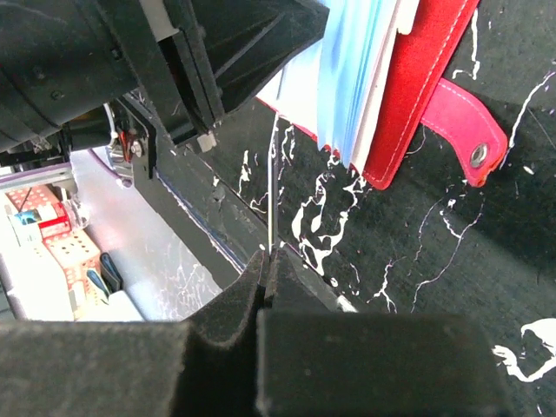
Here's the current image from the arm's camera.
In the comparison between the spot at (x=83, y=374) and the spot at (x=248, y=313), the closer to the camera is the spot at (x=83, y=374).
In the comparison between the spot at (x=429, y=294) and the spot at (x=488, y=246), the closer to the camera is the spot at (x=488, y=246).
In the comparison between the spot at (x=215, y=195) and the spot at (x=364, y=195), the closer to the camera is the spot at (x=364, y=195).
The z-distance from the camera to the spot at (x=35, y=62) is 0.11m.
